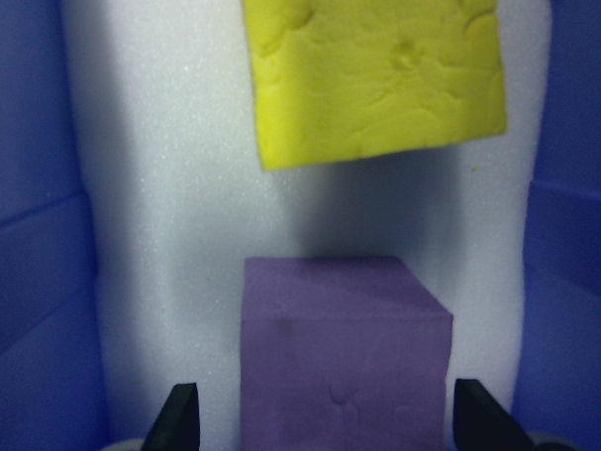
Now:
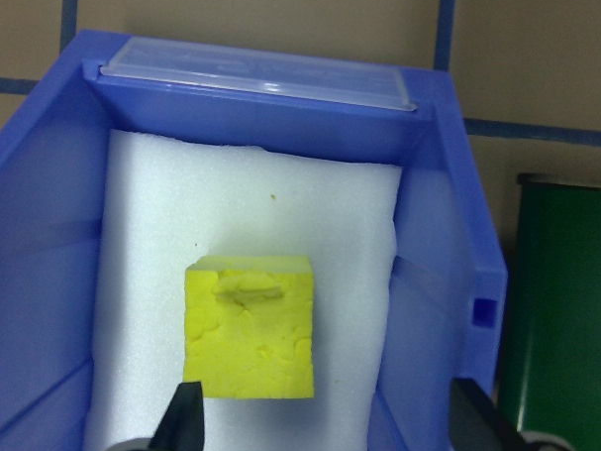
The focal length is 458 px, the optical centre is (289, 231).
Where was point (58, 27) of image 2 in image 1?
out of view
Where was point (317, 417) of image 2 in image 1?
[447, 232]
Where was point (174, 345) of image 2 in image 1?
[211, 151]
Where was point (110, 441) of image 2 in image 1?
[139, 315]
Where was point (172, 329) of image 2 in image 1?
[204, 125]
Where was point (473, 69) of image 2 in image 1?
out of view
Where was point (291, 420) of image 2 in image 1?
[408, 242]
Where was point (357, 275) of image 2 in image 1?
out of view
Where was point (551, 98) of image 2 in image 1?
out of view
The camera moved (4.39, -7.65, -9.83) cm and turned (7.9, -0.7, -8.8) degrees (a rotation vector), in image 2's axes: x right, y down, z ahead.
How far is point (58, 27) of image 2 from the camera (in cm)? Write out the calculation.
In image 1: out of view, so can't triangulate
Depth: about 27.2 cm
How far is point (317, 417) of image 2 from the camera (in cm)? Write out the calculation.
In image 1: (447, 232)
Lens distortion: small
Corrected for the turn = (447, 232) rotated by (-7.9, 0.7, 8.8) degrees = (449, 321)
Shift in x = 449 - 317 = 132 px
Pixels from centre = 449 - 289 = 160 px
Depth = (focal length * move right - pixels from centre * move ahead) / shift = (458 * 4.39 - 160 * (-9.83)) / 132 = (2010.62 - (-1572.8)) / 132 = 3583.42 / 132 = 27.1 cm
